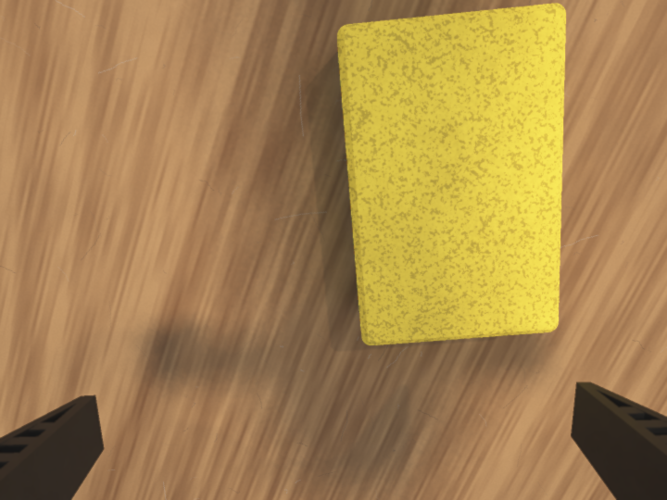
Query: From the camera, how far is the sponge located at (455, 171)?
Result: 13.6 cm.
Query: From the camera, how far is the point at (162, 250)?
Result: 17.3 cm.
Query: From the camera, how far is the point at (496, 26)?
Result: 12.6 cm.
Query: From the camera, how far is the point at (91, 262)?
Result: 17.5 cm.
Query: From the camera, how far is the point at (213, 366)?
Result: 18.4 cm.
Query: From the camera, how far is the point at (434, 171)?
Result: 13.6 cm.
